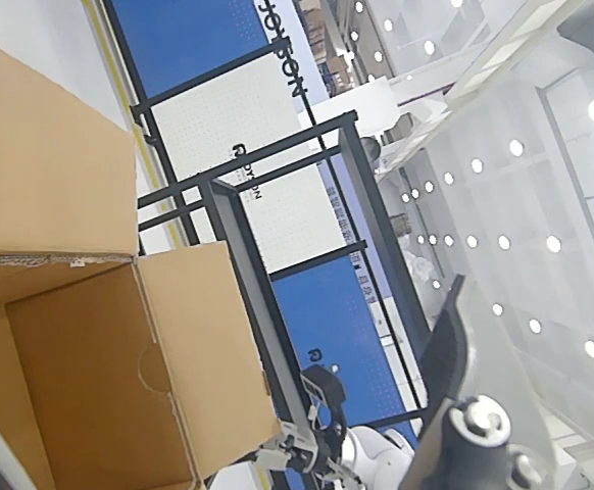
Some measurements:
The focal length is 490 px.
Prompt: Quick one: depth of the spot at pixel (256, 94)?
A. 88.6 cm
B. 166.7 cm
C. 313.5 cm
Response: C. 313.5 cm

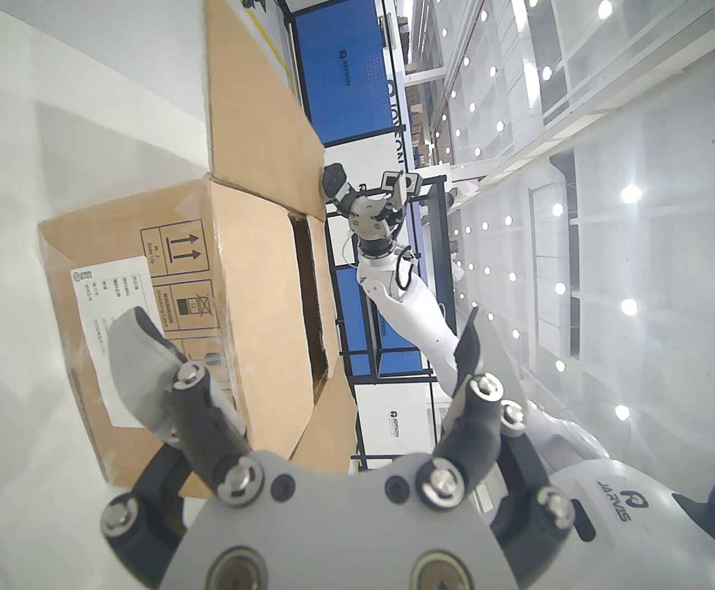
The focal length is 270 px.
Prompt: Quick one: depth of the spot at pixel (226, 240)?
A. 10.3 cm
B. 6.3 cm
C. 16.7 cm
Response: C. 16.7 cm

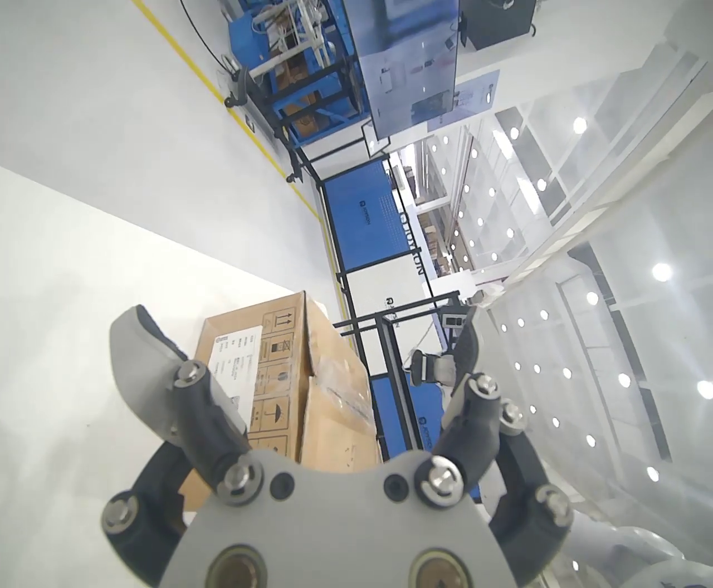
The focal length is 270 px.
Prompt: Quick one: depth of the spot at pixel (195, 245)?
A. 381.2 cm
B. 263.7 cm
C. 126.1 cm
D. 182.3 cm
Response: C. 126.1 cm

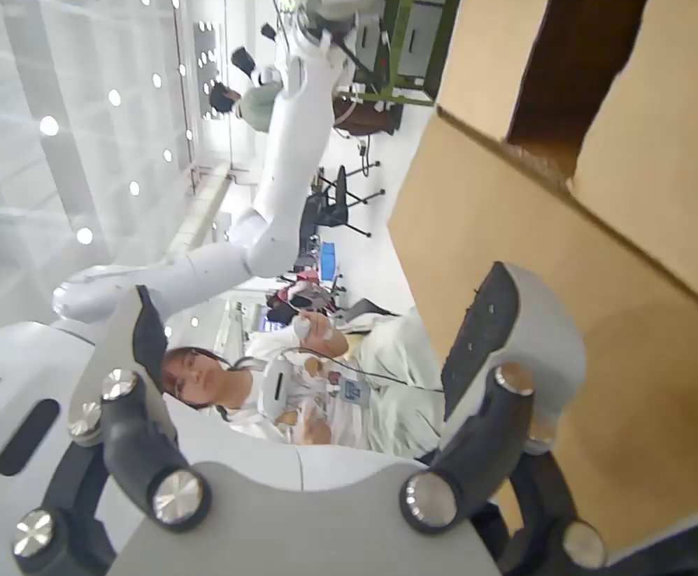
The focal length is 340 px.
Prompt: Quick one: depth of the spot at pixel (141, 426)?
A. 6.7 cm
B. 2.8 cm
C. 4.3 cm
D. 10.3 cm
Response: A. 6.7 cm

